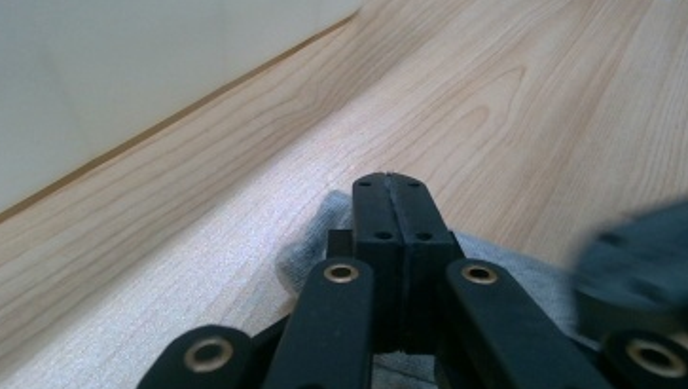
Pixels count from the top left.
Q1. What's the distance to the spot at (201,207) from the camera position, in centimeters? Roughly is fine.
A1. 14

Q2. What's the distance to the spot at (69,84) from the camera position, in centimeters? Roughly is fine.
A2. 11

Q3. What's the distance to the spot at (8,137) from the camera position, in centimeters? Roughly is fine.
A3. 11

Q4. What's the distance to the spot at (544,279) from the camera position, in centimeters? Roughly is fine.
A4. 12

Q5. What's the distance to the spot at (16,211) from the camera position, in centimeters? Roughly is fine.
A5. 12

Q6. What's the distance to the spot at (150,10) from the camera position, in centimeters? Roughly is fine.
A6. 12

